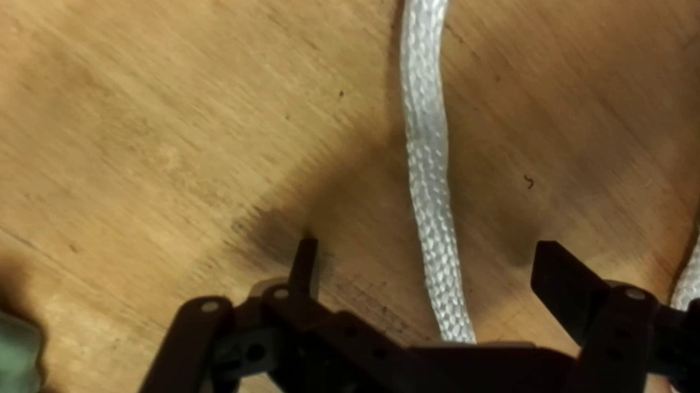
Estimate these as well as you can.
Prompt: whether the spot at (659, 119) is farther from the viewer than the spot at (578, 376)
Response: Yes

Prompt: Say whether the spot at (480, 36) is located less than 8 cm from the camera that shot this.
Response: No

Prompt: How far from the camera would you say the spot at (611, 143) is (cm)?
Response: 14.8 cm

